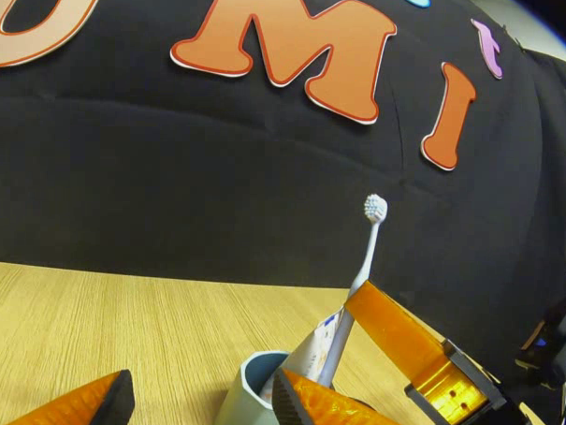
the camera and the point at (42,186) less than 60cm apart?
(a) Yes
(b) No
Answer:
a
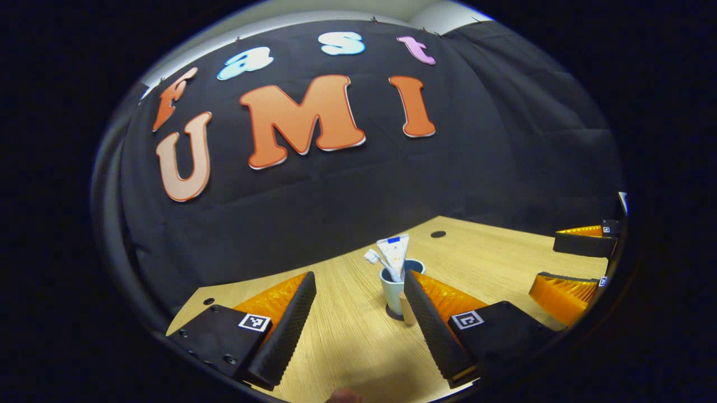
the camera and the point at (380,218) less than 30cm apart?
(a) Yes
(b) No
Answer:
b
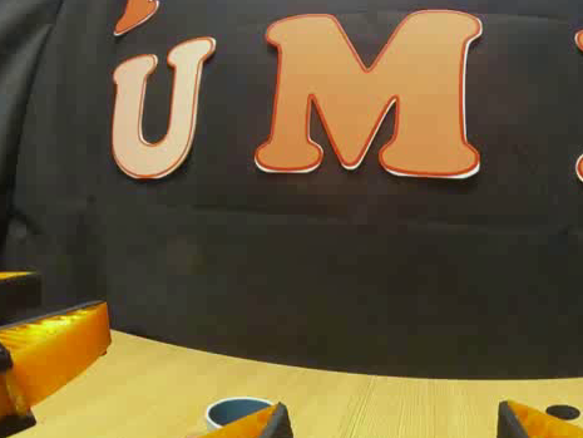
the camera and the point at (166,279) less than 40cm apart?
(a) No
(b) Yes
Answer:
a
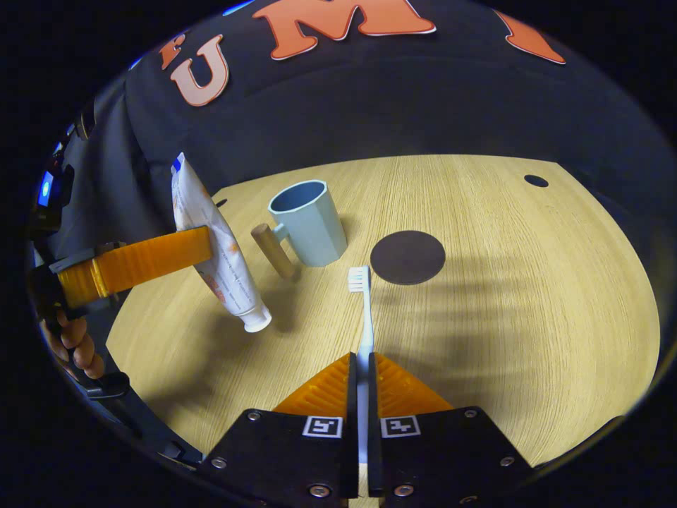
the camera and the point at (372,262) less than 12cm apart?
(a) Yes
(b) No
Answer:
b
